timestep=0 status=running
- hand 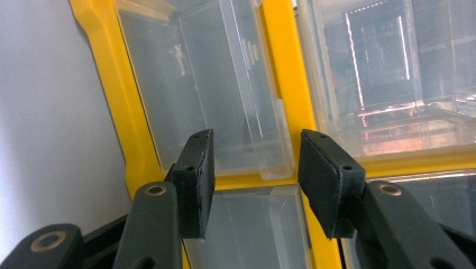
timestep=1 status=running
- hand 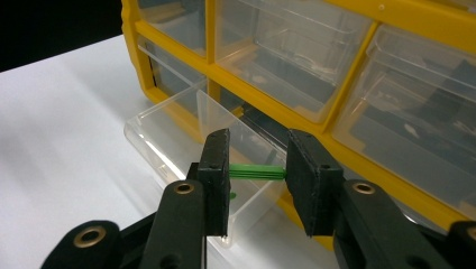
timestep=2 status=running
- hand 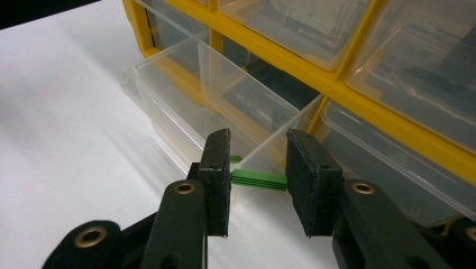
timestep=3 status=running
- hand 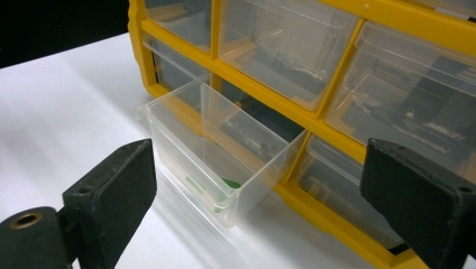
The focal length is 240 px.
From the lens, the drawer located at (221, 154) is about 31.6 cm away.
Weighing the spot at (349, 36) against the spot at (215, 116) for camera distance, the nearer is the spot at (349, 36).
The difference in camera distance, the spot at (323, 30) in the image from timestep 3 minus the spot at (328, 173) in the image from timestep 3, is -6.6 cm.
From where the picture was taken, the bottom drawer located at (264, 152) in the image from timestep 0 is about 11.2 cm away.
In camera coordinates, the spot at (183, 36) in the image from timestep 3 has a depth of 26.6 cm.
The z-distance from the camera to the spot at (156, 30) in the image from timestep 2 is 30.2 cm.
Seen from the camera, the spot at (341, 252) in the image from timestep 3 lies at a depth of 24.6 cm.
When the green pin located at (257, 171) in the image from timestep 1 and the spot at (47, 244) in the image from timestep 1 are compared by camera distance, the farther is the spot at (47, 244) in the image from timestep 1.
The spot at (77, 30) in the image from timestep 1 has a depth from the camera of 48.6 cm.
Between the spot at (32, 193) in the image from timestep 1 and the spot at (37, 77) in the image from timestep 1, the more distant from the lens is the spot at (37, 77) in the image from timestep 1.
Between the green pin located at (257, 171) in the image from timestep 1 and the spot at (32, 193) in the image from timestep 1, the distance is 28.8 cm.
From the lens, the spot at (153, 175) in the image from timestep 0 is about 14.3 cm away.
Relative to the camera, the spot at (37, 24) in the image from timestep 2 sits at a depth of 39.1 cm.
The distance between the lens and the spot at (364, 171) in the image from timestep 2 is 19.8 cm.
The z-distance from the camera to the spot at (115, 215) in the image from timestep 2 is 21.8 cm.
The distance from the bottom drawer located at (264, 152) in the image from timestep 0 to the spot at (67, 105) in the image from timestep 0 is 10.6 cm.
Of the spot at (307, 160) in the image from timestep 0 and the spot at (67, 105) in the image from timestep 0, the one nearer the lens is the spot at (307, 160) in the image from timestep 0.
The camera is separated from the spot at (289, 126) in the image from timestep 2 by 16.4 cm.
